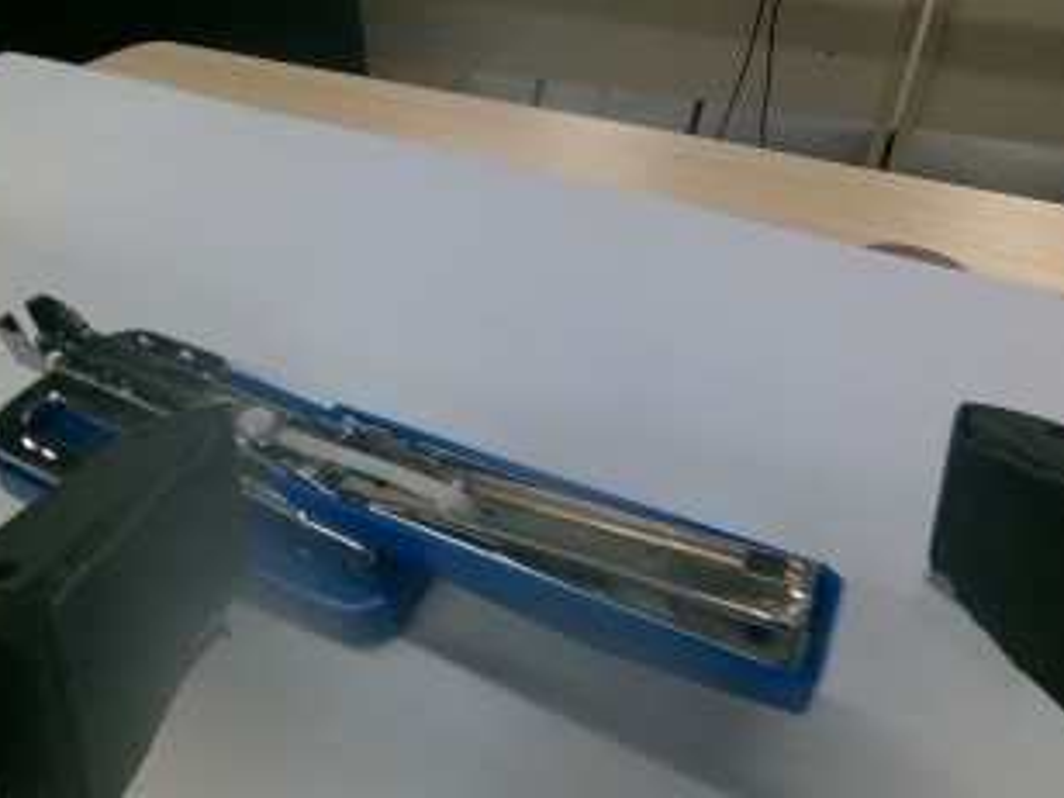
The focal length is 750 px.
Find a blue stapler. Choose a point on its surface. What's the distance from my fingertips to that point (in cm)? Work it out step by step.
Where the fingertips would meet: at (579, 426), depth ≈ 11.2 cm
Blue stapler: at (385, 509), depth ≈ 15.3 cm
Forward = object depth - fingertip depth = 15.3 - 11.2 = 4.1 cm
Right of the fingertips ≈ -3.6 cm
Down from the fingertips ≈ 1.9 cm
Distance = √(forward² + right² + down²) = √(4.1² + (-3.6)² + 1.9²) = 5.8 cm
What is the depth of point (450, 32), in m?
1.499
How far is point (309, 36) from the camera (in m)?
1.127
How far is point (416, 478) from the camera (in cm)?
15.7
